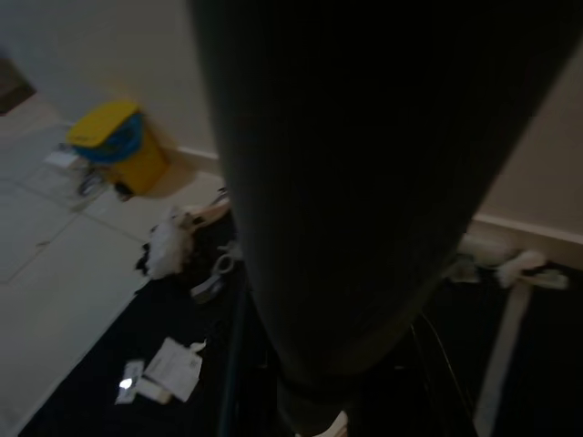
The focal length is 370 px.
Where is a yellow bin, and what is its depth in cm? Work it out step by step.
Position in the image: (112, 136)
Opposite edges: (102, 166), (144, 125)
Span in the image = √((144 − 102)² + (166 − 125)²) = 59 px
Real span ≈ 17.3 cm
Distance = focal length × real span ÷ span in the image = 370 × 17.3 ÷ 59 = 108.5 cm
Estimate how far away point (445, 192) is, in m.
0.05
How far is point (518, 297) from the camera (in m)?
0.67
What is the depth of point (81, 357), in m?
0.82
